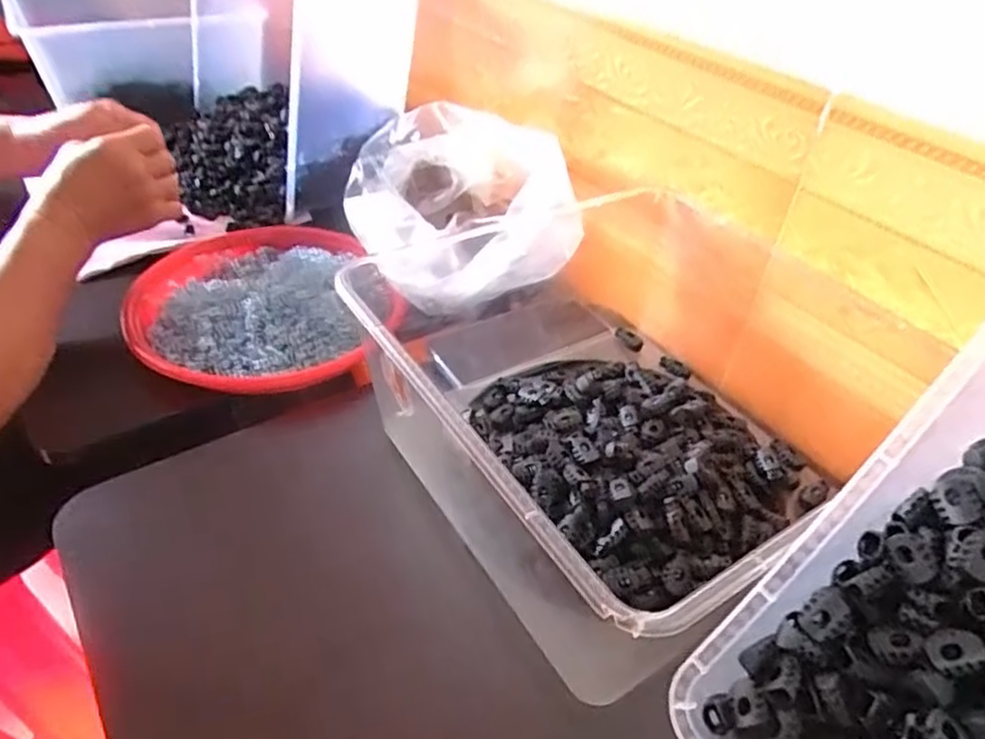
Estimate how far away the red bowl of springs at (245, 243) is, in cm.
60.2
